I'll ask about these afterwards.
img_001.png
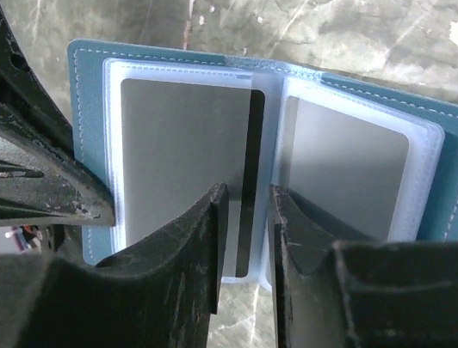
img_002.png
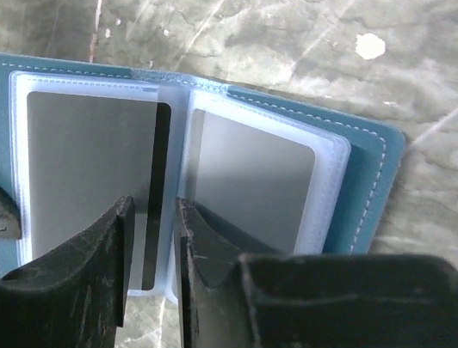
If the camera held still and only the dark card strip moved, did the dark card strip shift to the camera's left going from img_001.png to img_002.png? Yes
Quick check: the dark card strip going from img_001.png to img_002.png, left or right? Left
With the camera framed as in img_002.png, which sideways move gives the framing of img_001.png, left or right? Left
